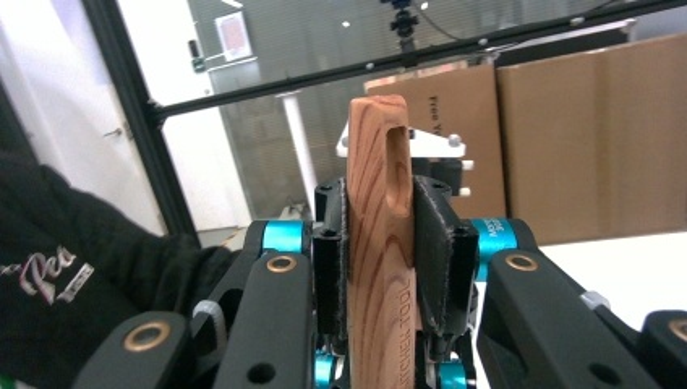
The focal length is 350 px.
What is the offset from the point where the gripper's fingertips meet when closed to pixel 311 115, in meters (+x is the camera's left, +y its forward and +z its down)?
(0.265, 2.692, -0.625)

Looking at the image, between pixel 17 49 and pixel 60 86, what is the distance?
283 mm

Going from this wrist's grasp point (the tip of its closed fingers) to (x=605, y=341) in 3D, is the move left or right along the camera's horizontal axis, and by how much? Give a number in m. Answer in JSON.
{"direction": "right", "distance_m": 0.028}

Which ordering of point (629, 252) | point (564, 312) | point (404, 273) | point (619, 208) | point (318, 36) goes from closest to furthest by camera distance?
point (564, 312) < point (404, 273) < point (629, 252) < point (619, 208) < point (318, 36)

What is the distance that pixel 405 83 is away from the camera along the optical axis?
5.705 feet

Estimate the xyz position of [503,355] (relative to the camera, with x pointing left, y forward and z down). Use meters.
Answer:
(-0.029, 0.064, 0.030)

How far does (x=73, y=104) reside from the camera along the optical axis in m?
2.465

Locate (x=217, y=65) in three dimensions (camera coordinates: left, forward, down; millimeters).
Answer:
(1026, 2853, -1042)

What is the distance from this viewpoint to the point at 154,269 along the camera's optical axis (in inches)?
16.27

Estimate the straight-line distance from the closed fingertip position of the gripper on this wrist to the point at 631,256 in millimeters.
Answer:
541

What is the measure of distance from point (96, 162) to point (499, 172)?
2745mm

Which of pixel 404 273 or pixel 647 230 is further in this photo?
pixel 647 230

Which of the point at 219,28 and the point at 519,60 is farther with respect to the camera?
the point at 219,28

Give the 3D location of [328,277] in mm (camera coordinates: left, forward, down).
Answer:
(4, 82, 20)

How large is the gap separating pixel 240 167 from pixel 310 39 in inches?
44.99

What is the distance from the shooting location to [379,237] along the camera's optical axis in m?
0.094

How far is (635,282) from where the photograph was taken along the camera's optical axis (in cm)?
42.8

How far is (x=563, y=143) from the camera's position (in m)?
1.629

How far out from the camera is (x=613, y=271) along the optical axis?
459 mm

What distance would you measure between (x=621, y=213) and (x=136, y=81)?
213.8 cm

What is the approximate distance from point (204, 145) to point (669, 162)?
2885 mm

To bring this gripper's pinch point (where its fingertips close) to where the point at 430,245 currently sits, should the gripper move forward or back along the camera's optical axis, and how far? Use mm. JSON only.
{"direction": "back", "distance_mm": 25}

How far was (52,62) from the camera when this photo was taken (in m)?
2.368

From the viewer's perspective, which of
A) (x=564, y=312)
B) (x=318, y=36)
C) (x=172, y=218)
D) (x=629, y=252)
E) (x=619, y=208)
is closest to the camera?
(x=564, y=312)

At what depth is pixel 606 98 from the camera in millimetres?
1539

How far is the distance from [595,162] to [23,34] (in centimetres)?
337.8

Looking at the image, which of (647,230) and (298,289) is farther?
(647,230)
